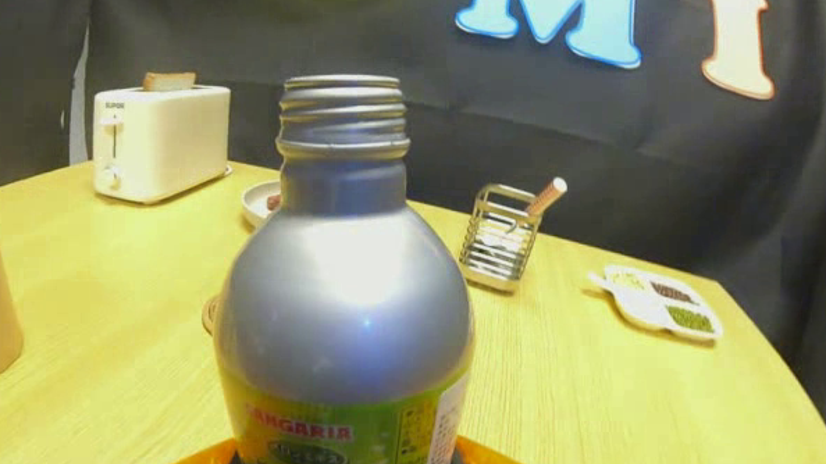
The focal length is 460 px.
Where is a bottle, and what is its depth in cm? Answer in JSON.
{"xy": [345, 356], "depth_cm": 8.3}
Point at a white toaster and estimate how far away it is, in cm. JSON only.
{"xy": [159, 141], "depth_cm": 54.3}
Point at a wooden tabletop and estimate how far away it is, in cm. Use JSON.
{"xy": [643, 439], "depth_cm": 25.2}
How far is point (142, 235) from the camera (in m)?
0.495
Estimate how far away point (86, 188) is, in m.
0.663
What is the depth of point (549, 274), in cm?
50.9
